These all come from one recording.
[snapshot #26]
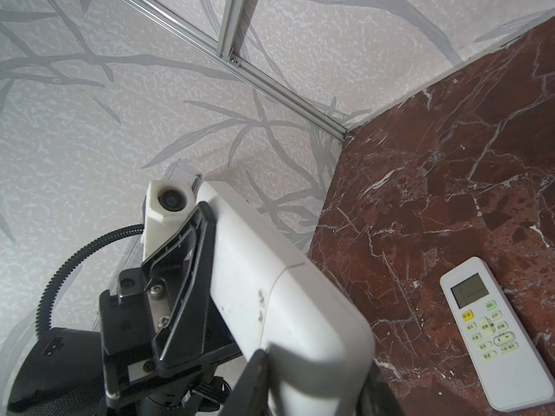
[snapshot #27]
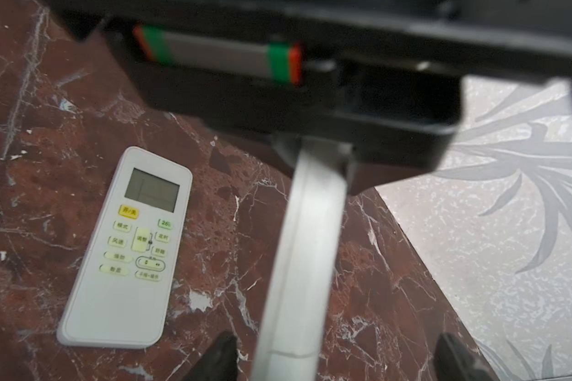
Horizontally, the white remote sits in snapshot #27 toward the left.
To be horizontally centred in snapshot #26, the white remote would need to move left.
